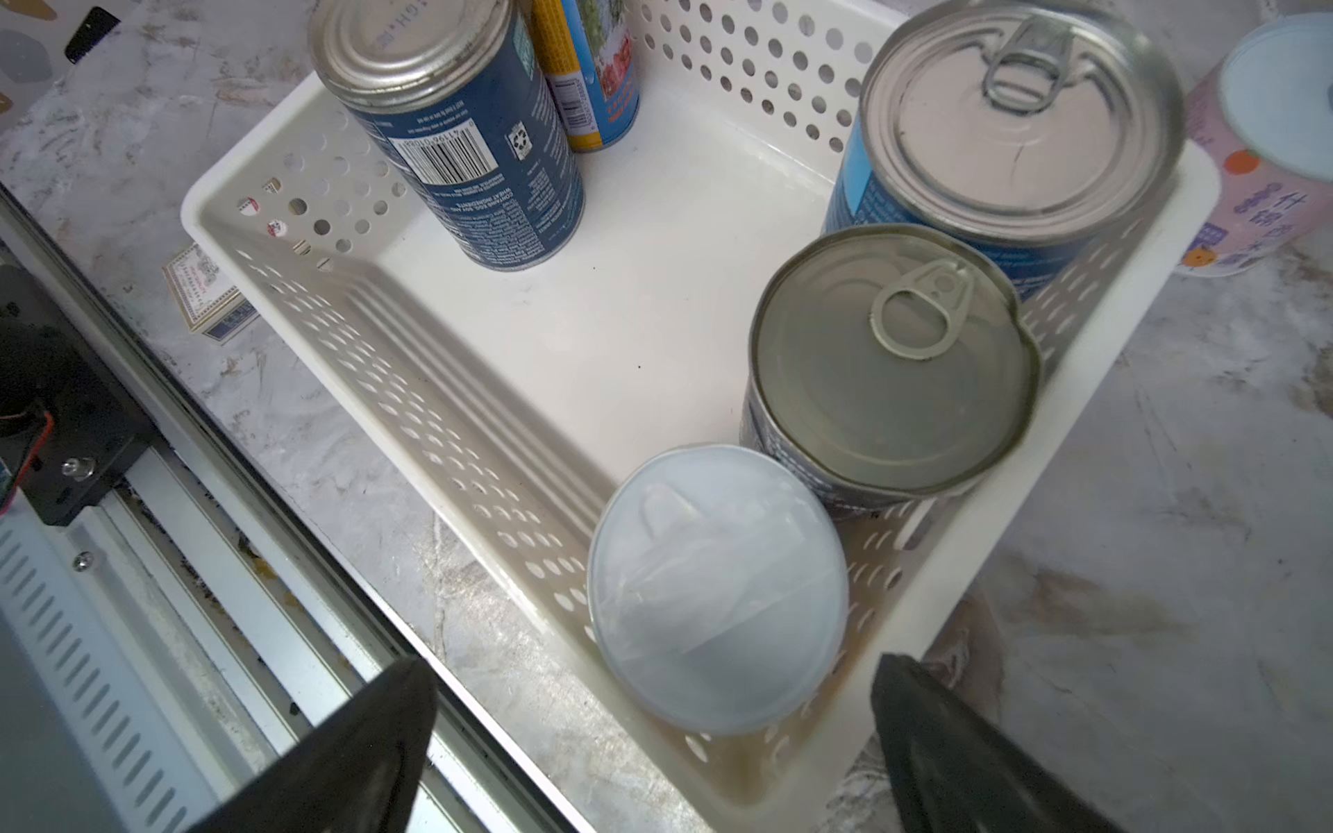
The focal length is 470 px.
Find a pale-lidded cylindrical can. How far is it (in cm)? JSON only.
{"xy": [432, 71], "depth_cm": 17.5}
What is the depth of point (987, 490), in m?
0.136
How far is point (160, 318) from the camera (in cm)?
30.6
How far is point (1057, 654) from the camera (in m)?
0.194
